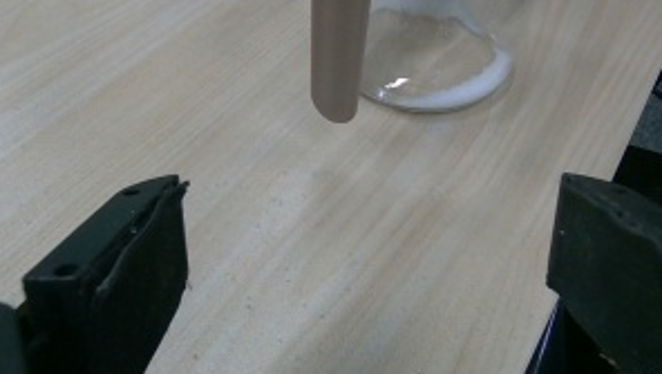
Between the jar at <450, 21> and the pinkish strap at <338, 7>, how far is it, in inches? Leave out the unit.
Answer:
2.2
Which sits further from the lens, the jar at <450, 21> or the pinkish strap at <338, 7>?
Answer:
jar
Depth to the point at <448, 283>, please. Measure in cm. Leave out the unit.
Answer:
15.6
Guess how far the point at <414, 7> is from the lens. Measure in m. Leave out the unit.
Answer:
0.163
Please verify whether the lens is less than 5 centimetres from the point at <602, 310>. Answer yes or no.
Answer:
no
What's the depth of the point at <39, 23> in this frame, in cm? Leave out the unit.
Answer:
22.9
